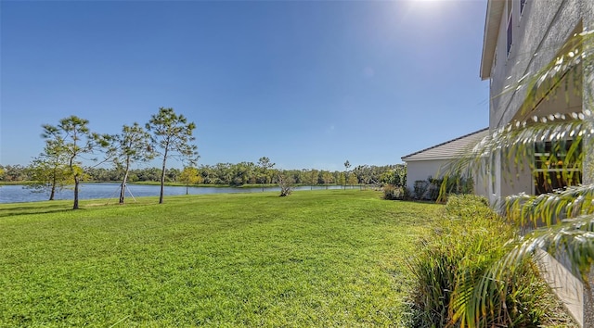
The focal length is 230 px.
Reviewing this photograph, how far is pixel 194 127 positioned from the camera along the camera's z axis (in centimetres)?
1852

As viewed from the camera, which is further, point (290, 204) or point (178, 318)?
point (290, 204)

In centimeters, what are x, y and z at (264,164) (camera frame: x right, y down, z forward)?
(-690, 10, 5028)

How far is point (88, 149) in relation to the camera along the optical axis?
14.6 meters

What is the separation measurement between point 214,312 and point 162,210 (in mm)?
11273

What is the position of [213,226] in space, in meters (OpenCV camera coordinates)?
(-2.97, 2.24, 8.34)

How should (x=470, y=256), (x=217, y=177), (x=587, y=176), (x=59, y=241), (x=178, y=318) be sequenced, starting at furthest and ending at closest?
(x=217, y=177)
(x=59, y=241)
(x=178, y=318)
(x=470, y=256)
(x=587, y=176)

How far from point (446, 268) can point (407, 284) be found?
3.79 feet

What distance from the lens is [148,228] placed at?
326 inches

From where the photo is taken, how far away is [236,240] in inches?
254

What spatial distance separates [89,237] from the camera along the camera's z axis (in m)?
7.09

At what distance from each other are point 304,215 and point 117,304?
716cm

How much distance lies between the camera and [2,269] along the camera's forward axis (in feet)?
15.6

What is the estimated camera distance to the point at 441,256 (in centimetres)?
277

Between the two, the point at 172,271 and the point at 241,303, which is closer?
the point at 241,303

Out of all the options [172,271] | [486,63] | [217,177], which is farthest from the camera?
[217,177]

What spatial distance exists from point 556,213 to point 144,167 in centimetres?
2337

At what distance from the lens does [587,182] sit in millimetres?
2031

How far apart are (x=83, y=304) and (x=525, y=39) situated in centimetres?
894

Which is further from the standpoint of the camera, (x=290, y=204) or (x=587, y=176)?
(x=290, y=204)

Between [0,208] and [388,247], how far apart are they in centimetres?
2273

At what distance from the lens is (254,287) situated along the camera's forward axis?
376 centimetres

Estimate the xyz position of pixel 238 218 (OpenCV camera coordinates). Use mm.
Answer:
(-2428, 2273, 9773)
